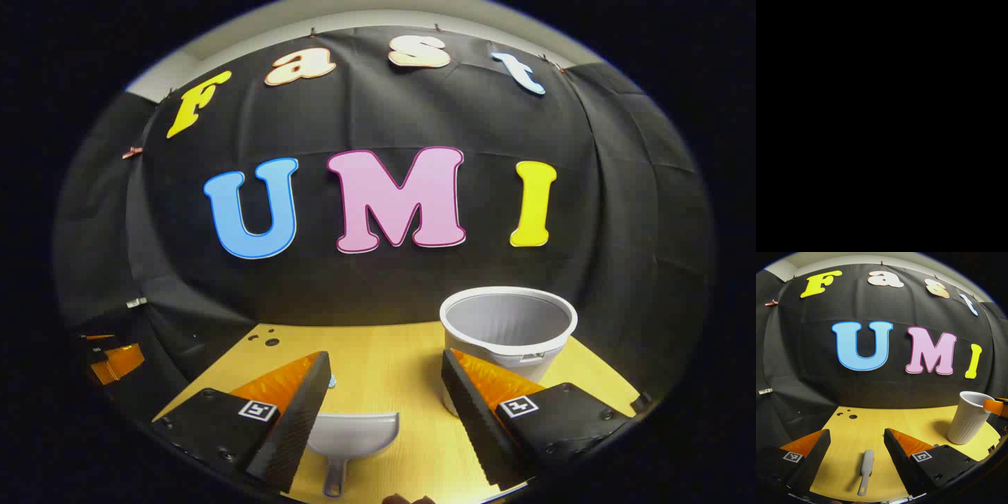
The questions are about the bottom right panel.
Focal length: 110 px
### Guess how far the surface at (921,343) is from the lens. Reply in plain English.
Somewhere near 54 centimetres.

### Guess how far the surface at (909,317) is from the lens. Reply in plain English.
Somewhere near 49 centimetres.

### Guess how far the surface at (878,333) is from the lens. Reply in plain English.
Somewhere near 50 centimetres.

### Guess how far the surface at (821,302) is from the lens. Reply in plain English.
Somewhere near 39 centimetres.

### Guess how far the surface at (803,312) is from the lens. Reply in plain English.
Somewhere near 39 centimetres.

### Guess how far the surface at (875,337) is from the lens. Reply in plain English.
Somewhere near 51 centimetres.

